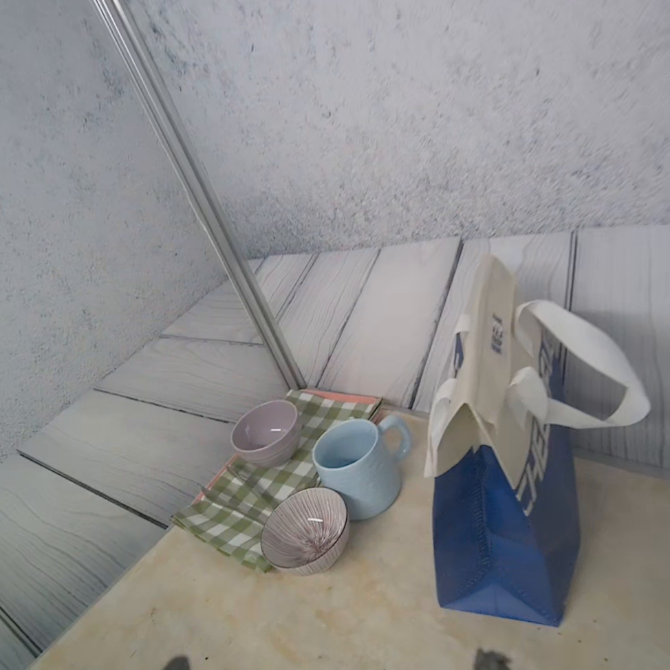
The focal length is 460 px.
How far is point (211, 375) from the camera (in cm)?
79.7
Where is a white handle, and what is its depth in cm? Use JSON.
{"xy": [562, 324], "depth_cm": 36.8}
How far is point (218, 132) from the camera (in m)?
0.638
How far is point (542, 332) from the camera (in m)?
0.430
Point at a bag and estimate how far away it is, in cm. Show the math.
Position in the image: (503, 507)
Opposite edges: (453, 608), (574, 314)
Apparent size = √((574 - 453)² + (608 - 314)²) = 318 px
Physical size ≈ 28.1 cm
Distance from the camera = focal length · physical size / apparent size = 460 · 28.1 / 318 = 40.6 cm
